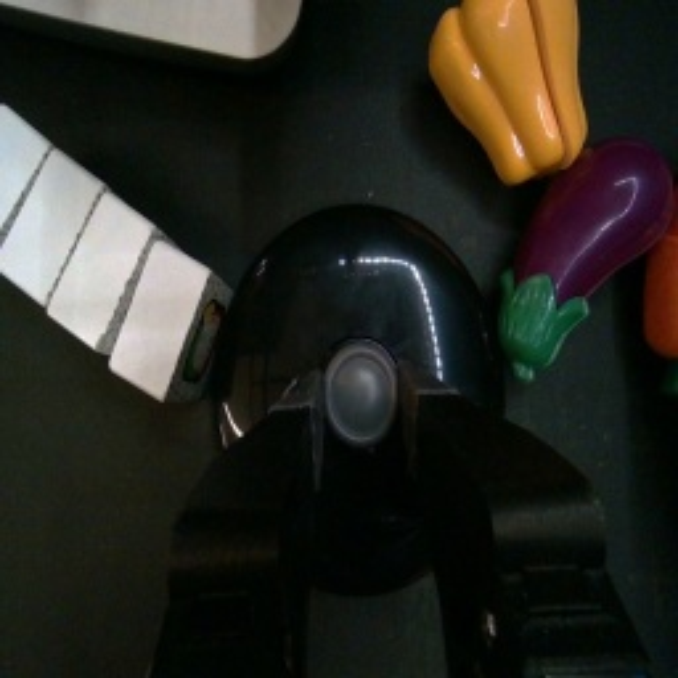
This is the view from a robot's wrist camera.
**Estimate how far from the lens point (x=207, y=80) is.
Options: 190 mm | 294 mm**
190 mm

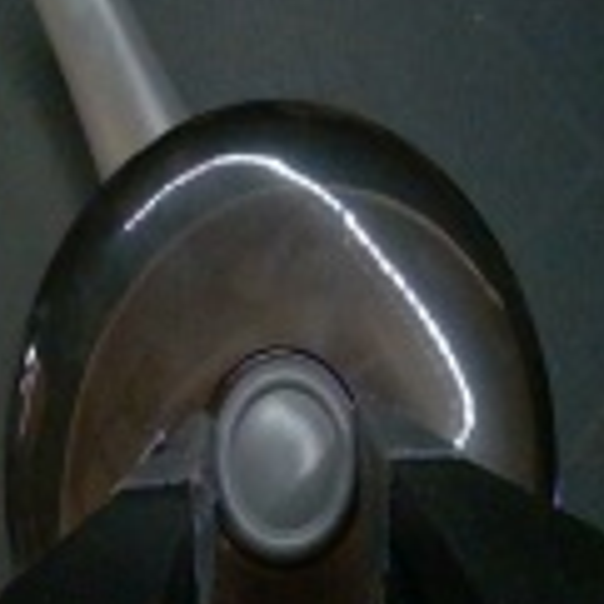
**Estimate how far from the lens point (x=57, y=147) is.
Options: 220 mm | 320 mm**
220 mm

